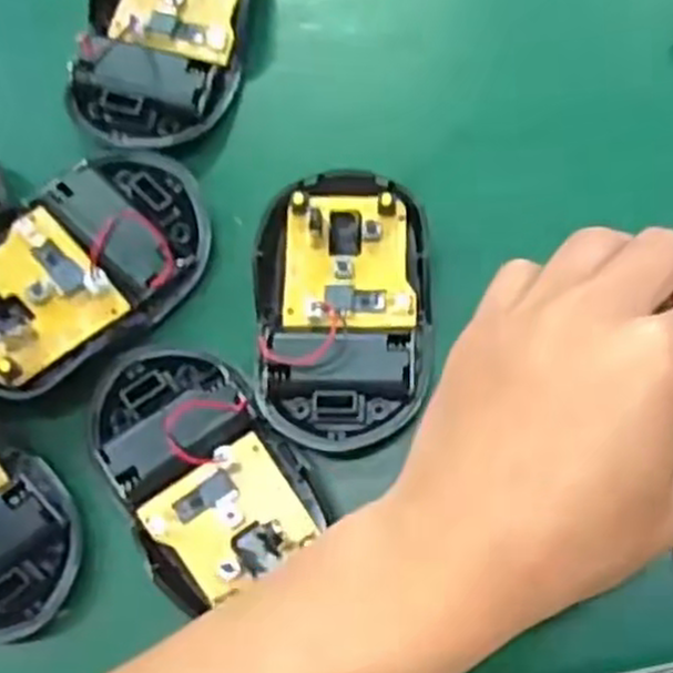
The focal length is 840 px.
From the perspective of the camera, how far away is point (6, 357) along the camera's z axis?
0.934ft

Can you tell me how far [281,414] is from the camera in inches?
11.17

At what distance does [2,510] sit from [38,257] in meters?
0.084

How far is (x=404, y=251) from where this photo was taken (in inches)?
11.77

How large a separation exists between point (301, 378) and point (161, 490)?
0.191 feet

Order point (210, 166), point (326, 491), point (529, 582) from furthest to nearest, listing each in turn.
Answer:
1. point (210, 166)
2. point (326, 491)
3. point (529, 582)

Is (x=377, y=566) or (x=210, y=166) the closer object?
(x=377, y=566)

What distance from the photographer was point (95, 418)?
0.946 feet

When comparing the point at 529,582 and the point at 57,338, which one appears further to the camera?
the point at 57,338

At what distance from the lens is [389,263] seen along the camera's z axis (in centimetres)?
29.7

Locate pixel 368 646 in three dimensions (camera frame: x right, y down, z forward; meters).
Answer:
(0.008, 0.075, 0.198)

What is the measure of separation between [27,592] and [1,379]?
0.223 ft

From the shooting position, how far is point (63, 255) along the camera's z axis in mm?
304

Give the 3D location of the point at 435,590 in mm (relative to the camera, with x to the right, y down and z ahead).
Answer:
(24, 61, 195)

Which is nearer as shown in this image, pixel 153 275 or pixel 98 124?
pixel 153 275

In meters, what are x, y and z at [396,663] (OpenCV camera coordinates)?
(0.014, 0.080, 0.199)

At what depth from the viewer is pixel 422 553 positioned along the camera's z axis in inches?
7.75

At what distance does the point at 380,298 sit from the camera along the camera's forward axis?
294 mm

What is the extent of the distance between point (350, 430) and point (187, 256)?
8.4 cm

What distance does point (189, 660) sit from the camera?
0.683 ft

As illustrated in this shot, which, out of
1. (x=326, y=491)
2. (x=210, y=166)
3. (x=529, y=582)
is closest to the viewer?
(x=529, y=582)

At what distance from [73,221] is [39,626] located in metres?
0.133

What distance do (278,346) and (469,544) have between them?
11.2cm
